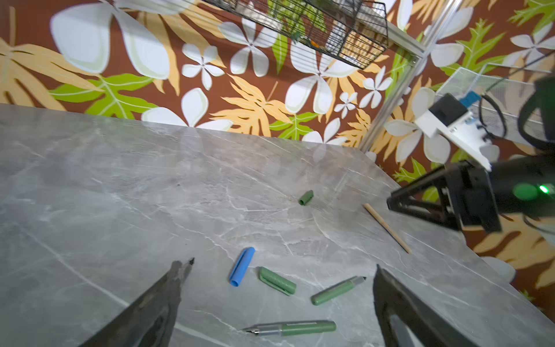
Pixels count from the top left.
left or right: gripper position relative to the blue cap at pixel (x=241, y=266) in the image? right
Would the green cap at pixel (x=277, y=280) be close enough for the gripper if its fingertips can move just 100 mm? no
